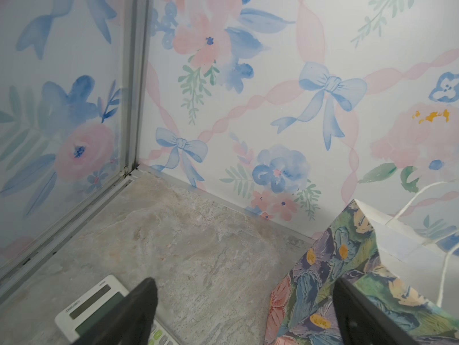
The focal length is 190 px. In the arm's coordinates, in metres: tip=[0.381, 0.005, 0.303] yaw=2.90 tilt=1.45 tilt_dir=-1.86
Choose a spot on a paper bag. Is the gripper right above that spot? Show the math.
Paper bag: at (348, 255)
Spot straight below the gripper: below the image
Error right in the image ≈ 0.175 m
Error up in the image ≈ 0.106 m
Image right, in the arm's axes = (cos(yaw), sin(yaw)) = (cos(2.90), sin(2.90)) = (-0.971, 0.239)
Image up, in the arm's axes = (-sin(yaw), cos(yaw)) = (-0.239, -0.971)
Move = error right × image right + error up × image up = 0.175 × (-0.971, 0.239) + 0.106 × (-0.239, -0.971) = (-0.195, -0.061) m
Goal = tip + move = (0.381, 0.005) + (-0.195, -0.061) = (0.186, -0.056) m
Distance to move = √((-0.195)² + (-0.061)²) = 0.204 m
Lined up (within 0.02 m)? 0.204 ≥ 0.02, so no
